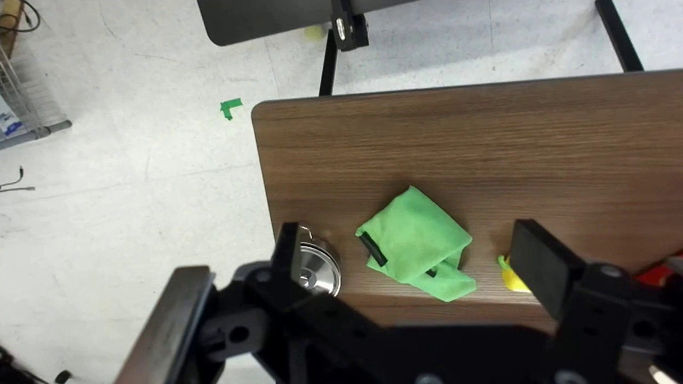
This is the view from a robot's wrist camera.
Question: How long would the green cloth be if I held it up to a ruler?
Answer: About 6.0 inches

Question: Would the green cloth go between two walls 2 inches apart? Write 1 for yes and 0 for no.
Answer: 0

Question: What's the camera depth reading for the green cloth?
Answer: About 18.1 inches

